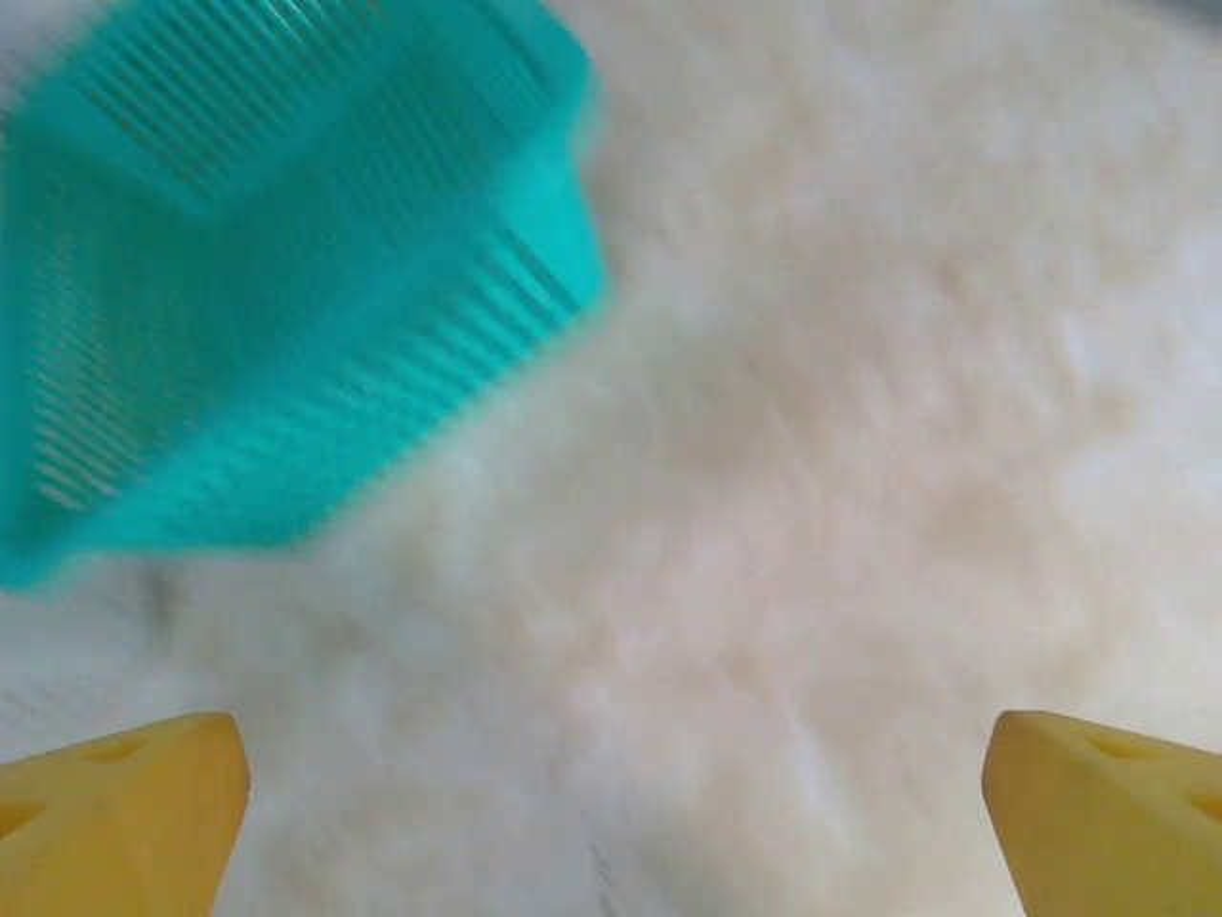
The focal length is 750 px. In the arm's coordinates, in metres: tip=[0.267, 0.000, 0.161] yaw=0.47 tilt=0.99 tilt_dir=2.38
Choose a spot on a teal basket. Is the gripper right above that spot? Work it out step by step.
Teal basket: pixel (294, 220)
Where the gripper would land: (843, 794)
Error right in the image ~ -0.267 m
Error up in the image ~ 0.311 m
Image right, in the arm's axes = (cos(yaw), sin(yaw)) = (cos(0.47), sin(0.47)) = (0.892, 0.453)
Image up, in the arm's axes = (-sin(yaw), cos(yaw)) = (-0.453, 0.892)
Move = error right * image right + error up * image up = -0.267 * (0.892, 0.453) + 0.311 * (-0.453, 0.892) = (-0.379, 0.156) m
New position = tip + move = (0.267, 0.000) + (-0.379, 0.156) = (-0.112, 0.156) m
Length of the move = sqrt((-0.379)**2 + 0.156**2) = 0.410 m
Lined up (within 0.02 m)? 0.410 >= 0.02, so no
